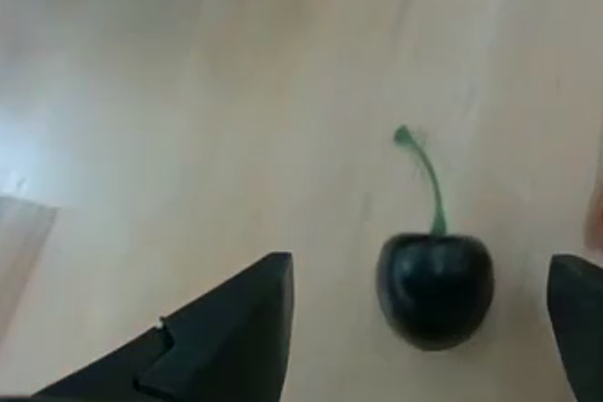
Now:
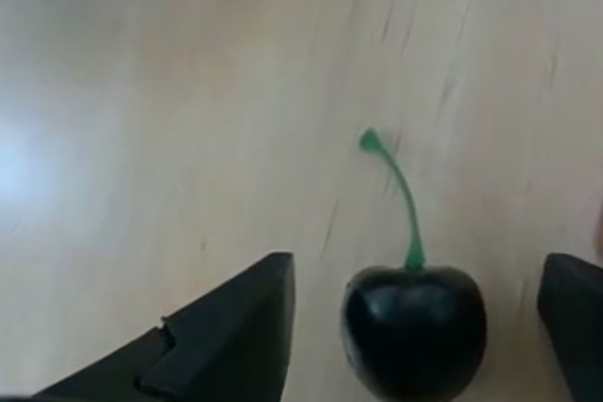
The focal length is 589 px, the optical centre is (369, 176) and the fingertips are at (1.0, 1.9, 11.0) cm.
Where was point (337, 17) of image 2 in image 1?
[379, 31]
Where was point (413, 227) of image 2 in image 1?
[438, 202]
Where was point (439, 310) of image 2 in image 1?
[457, 267]
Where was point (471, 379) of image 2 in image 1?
[479, 325]
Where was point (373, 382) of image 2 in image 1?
[399, 325]
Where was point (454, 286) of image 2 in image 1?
[470, 249]
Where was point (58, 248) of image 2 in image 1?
[128, 214]
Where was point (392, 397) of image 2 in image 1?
[413, 337]
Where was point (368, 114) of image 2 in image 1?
[402, 113]
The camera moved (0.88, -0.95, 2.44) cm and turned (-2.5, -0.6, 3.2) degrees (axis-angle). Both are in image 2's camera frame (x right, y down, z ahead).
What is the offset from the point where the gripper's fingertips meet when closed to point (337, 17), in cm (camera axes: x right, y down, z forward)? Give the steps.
Match in image 1: (379, 31)
Lens distortion: small
Corrected for the turn = (379, 31) rotated by (2.5, 0.6, -3.2) degrees = (376, 3)
Parallax in x = 376 - 337 = 39 px
Pixels from centre = 376 - 369 = 7 px
Depth = (focal length * move right - pixels from centre * move ahead) / parallax = (589 * 0.88 - 7 * 2.44) / 39 = (518.32 - 17.08) / 39 = 501.24 / 39 = 12.9 cm
Right of the camera = (x - centre x) * depth / focal length = (337 - 369) * 12.9 / 589 = -0.7 cm
Down from the camera = (y - centre y) * depth / focal length = (17 - 176) * 12.9 / 589 = -3.5 cm
Offset = (right, down, depth) - fingertips = (-0.7, -3.5, 12.9) - (1.0, 1.9, 11.0) = (-1.7, -5.4, 1.9) cm
Would closing now pinch that exact spot? no
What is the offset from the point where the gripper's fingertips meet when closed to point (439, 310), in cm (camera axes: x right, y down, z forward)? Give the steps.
Match in image 1: (457, 267)
Lens distortion: small
Corrected for the turn = (457, 267) rotated by (2.5, 0.6, -3.2) degrees = (467, 236)
Parallax in y = 236 - 310 = -74 px
Pixels from centre = 236 - 176 = 60 px
Depth = (focal length * move down - pixels from centre * move ahead) / parallax = (589 * (-0.95) - 60 * 2.44) / (-74) = (-559.55 - 146.4) / (-74) = -705.95 / (-74) = 9.5 cm
Right of the camera = (x - centre x) * depth / focal length = (439 - 369) * 9.5 / 589 = 1.1 cm
Down from the camera = (y - centre y) * depth / focal length = (310 - 176) * 9.5 / 589 = 2.2 cm
Offset = (right, down, depth) - fingertips = (1.1, 2.2, 9.5) - (1.0, 1.9, 11.0) = (0.1, 0.3, -1.5) cm
Would closing now pinch that exact spot? yes
